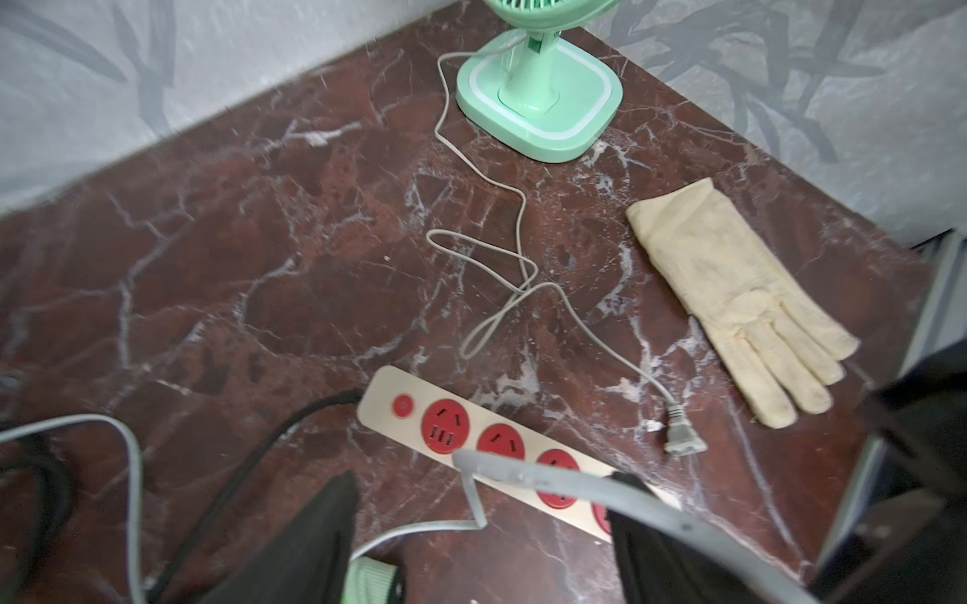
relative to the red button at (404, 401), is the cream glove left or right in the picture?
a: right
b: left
a
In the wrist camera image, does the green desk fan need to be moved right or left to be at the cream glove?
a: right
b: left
a
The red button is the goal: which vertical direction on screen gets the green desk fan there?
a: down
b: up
a
